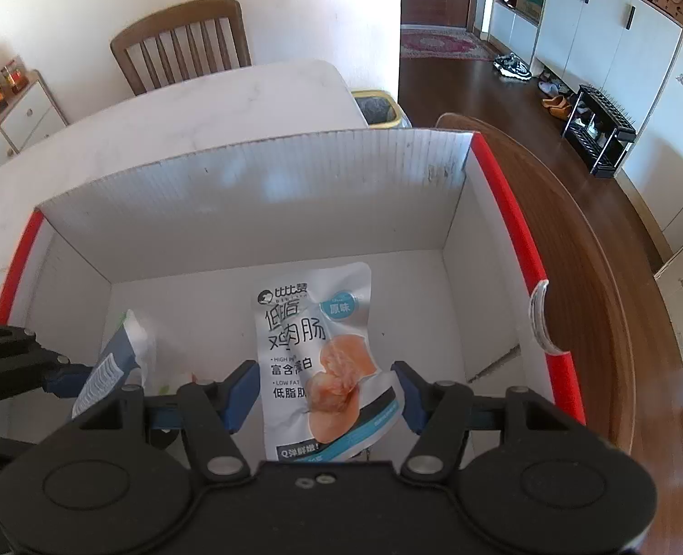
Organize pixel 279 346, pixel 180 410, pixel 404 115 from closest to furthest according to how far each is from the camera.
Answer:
pixel 180 410 < pixel 279 346 < pixel 404 115

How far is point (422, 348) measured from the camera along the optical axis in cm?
20.6

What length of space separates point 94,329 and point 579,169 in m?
1.92

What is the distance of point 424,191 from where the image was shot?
7.31 inches

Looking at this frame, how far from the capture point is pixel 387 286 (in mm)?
228

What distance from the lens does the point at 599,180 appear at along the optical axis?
4.330 ft

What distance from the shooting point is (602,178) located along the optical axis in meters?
1.32

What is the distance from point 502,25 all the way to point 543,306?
2.85 m

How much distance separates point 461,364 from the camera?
0.20 metres

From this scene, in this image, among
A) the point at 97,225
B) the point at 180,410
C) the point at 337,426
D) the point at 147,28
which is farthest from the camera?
the point at 147,28

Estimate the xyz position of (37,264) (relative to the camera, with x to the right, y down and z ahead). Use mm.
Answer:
(-195, -10, 152)

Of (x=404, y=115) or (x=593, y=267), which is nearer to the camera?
(x=593, y=267)

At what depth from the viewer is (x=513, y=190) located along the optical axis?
0.874 ft

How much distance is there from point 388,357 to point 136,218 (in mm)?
181

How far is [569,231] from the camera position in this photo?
0.710 ft

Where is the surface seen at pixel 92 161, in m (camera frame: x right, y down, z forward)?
(-0.328, -0.158, 0.341)

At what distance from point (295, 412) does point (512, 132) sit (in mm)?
1831

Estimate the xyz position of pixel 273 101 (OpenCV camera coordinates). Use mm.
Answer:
(-78, -209, 357)

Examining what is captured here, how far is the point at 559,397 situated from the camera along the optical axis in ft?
0.30

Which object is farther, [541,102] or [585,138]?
[541,102]

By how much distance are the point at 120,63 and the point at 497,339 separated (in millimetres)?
1227

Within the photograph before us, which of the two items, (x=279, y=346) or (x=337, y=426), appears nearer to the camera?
(x=337, y=426)
